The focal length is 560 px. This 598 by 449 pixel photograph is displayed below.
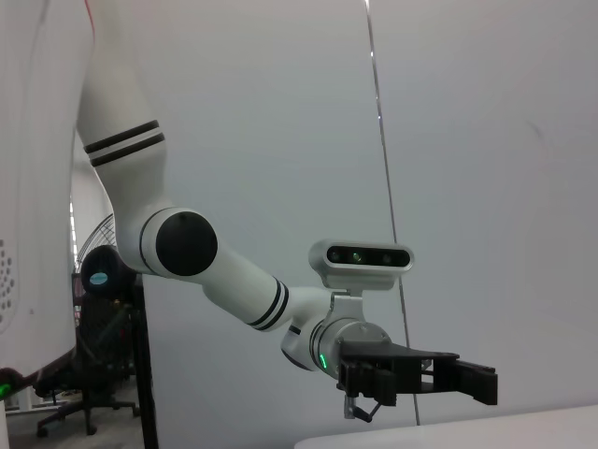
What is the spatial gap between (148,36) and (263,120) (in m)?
0.217

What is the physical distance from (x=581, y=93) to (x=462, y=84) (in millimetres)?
179

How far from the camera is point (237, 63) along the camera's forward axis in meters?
0.881

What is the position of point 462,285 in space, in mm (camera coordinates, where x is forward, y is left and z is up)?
(883, -245, -93)

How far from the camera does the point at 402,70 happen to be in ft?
2.881

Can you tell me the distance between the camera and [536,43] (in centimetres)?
87.1

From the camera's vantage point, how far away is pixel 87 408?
271.4 cm

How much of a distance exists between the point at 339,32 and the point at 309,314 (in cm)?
48.5

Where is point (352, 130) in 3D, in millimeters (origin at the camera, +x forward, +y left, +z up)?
(884, -74, 149)

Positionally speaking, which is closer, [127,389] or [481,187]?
[481,187]

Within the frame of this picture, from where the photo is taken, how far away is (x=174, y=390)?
87.9 centimetres

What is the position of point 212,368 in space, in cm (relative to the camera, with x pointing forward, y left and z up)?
(88.0, 14.4, -22.1)

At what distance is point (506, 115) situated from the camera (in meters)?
0.874

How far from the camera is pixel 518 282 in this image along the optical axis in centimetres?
87.9

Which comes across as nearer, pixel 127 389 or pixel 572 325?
pixel 572 325

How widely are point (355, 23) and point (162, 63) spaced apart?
0.304m

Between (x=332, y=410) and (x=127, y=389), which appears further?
(x=127, y=389)

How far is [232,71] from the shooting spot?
881 mm

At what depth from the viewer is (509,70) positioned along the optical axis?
2.864 ft

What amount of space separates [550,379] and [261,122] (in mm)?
600

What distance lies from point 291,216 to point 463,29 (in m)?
0.390
